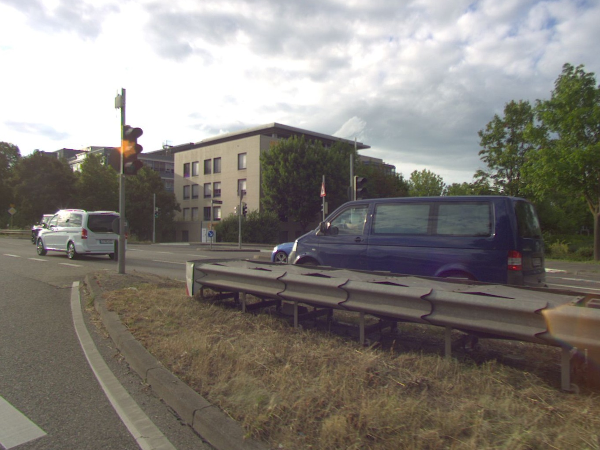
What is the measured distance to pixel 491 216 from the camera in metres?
6.80

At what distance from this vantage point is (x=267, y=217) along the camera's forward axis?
57.5 meters

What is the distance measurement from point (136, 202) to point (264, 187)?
18993 millimetres

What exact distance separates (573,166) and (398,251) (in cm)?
2034

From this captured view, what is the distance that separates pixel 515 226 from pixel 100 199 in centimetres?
5825

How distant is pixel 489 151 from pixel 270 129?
100.0ft

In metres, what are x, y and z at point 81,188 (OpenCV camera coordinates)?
(-28.33, -4.60, 55.85)

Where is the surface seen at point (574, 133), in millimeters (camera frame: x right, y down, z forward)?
(16060, -5229, 26290)

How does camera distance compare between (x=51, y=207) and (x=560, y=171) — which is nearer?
(x=560, y=171)

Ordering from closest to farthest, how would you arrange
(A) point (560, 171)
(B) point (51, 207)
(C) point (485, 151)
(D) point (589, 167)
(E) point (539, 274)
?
(E) point (539, 274) → (A) point (560, 171) → (D) point (589, 167) → (C) point (485, 151) → (B) point (51, 207)

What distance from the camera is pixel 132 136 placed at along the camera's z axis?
33.1 ft

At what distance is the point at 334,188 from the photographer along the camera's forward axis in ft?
165

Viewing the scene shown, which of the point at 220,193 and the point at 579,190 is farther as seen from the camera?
the point at 220,193

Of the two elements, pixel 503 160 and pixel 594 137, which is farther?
pixel 503 160

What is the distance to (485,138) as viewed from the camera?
38842mm

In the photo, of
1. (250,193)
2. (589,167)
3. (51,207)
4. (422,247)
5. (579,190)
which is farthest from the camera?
(250,193)

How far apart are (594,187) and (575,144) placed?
2930 millimetres

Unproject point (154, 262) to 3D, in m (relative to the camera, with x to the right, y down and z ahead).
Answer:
(-5.82, 1.45, 17.42)

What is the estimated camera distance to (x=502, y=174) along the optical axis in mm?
38618

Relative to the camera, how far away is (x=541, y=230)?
6308 millimetres

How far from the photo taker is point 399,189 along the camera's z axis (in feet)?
213

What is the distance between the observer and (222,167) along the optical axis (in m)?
61.7

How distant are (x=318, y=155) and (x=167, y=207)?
71.5ft
